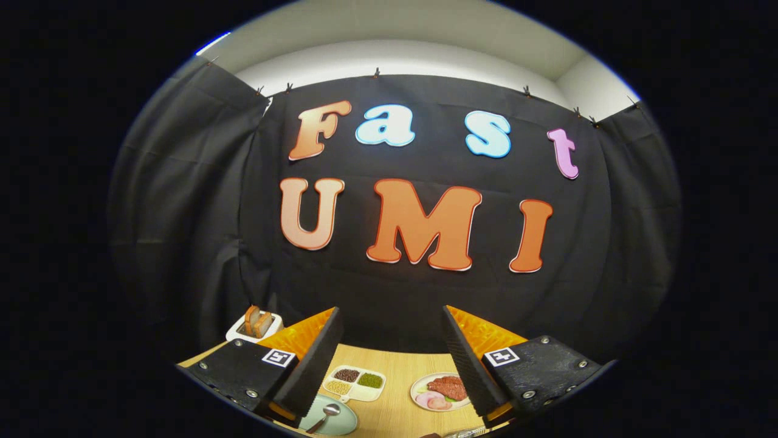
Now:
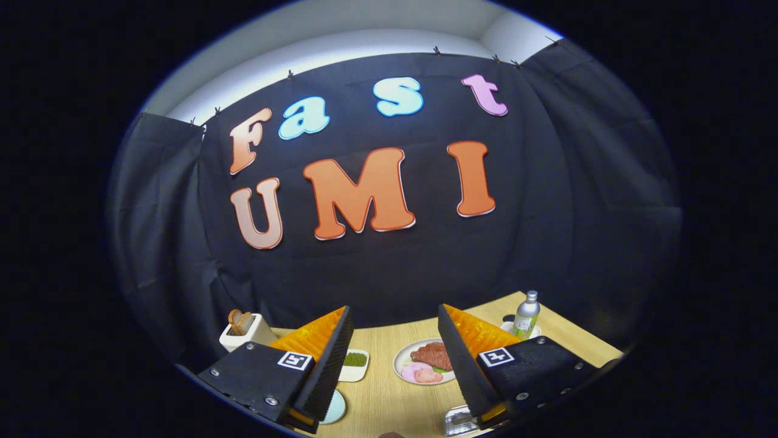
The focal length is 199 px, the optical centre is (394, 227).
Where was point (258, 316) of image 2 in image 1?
[277, 318]
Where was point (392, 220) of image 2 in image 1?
[450, 260]
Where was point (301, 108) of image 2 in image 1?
[385, 114]
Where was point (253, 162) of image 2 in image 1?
[319, 154]
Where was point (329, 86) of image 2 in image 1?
[420, 100]
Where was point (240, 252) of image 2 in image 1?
[270, 240]
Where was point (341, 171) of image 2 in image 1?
[415, 198]
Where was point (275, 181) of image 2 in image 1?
[339, 184]
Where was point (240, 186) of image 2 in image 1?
[297, 175]
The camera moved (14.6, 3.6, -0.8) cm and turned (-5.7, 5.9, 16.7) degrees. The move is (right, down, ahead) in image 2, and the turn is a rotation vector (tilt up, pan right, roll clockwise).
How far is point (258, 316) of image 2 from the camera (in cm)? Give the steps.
Match in image 1: (277, 318)
Lens distortion: too large to triangulate
Depth by eye ≈ 47.2 cm
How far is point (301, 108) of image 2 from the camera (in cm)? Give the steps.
Match in image 1: (385, 114)
Lens distortion: too large to triangulate
Depth by eye ≈ 62.9 cm
